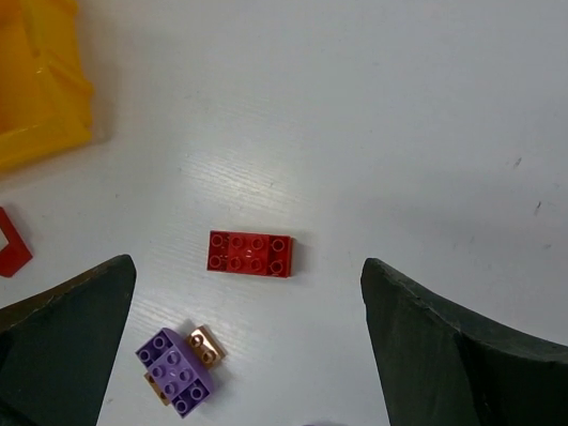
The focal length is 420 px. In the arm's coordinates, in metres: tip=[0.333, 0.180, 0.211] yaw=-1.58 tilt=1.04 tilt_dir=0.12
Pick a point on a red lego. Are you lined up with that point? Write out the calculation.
Red lego: pixel (246, 254)
Spot straight below the gripper: (311, 274)
Offset right in the picture: about -0.046 m
Offset up in the picture: about 0.015 m
Picture right, in the arm's axes = (cos(yaw), sin(yaw)) = (cos(-1.58), sin(-1.58)) = (-0.009, -1.000)
Picture up, in the arm's axes = (-sin(yaw), cos(yaw)) = (1.000, -0.009)
Move = offset right * picture right + offset up * picture up = -0.046 * (-0.009, -1.000) + 0.015 * (1.000, -0.009) = (0.015, 0.046) m
Target = tip + move = (0.333, 0.180) + (0.015, 0.046) = (0.348, 0.226) m
Length of the move = sqrt(0.015^2 + 0.046^2) = 0.048 m
Lined up (within 0.02 m)? 0.048 >= 0.02, so no
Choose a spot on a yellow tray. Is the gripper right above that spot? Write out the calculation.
Yellow tray: pixel (1, 91)
Spot straight below the gripper: (311, 274)
Offset right in the picture: about -0.304 m
Offset up in the picture: about 0.181 m
Picture right, in the arm's axes = (cos(yaw), sin(yaw)) = (cos(-1.58), sin(-1.58)) = (-0.009, -1.000)
Picture up, in the arm's axes = (-sin(yaw), cos(yaw)) = (1.000, -0.009)
Move = offset right * picture right + offset up * picture up = -0.304 * (-0.009, -1.000) + 0.181 * (1.000, -0.009) = (0.184, 0.302) m
Target = tip + move = (0.333, 0.180) + (0.184, 0.302) = (0.517, 0.482) m
Length of the move = sqrt(0.184^2 + 0.302^2) = 0.354 m
Lined up (within 0.02 m)? 0.354 >= 0.02, so no
